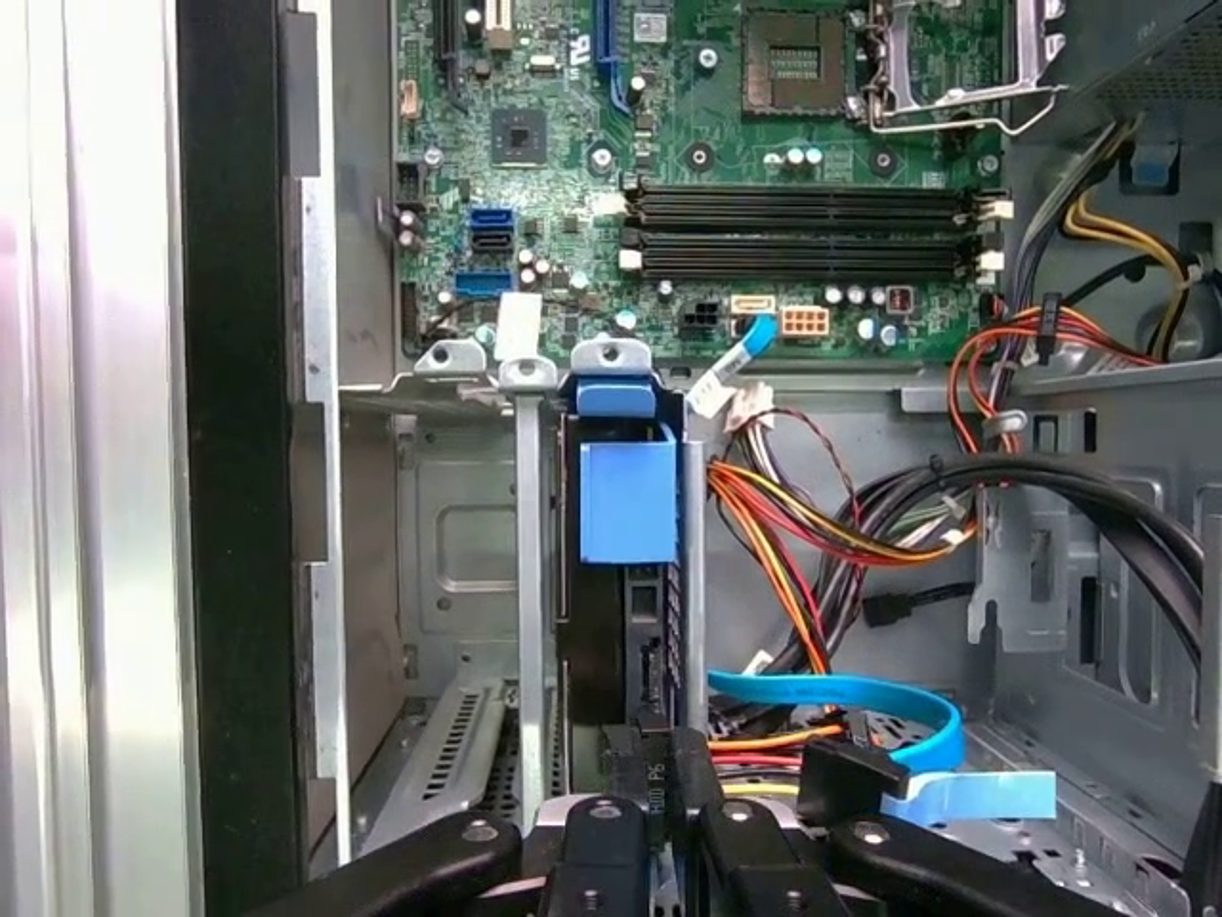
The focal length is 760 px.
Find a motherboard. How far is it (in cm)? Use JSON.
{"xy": [663, 167], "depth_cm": 30.1}
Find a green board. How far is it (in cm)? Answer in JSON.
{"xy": [566, 201], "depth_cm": 30.0}
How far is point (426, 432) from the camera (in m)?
0.32
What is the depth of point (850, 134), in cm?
30.4
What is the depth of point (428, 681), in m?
0.32
